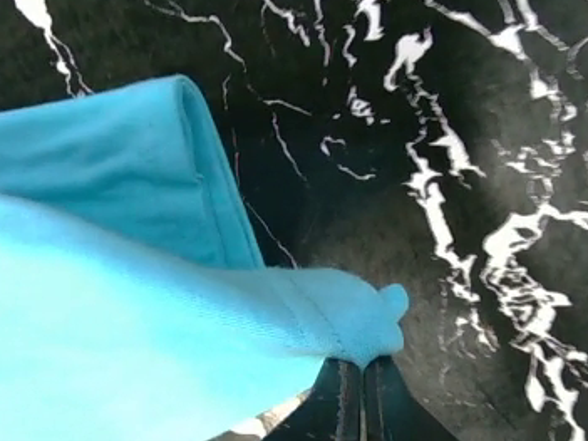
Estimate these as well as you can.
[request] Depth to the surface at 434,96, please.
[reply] approx. 23.6 centimeters
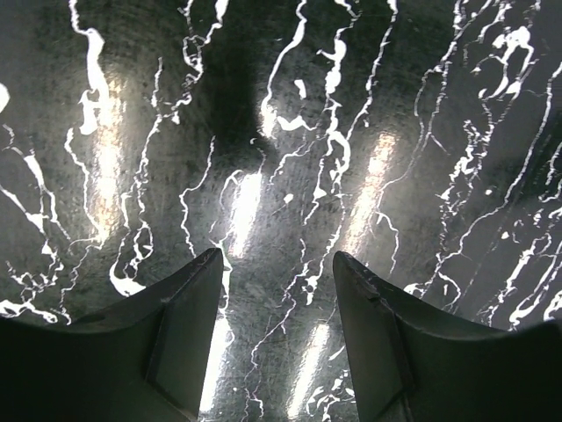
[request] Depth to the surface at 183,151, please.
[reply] approx. 19.9 centimeters
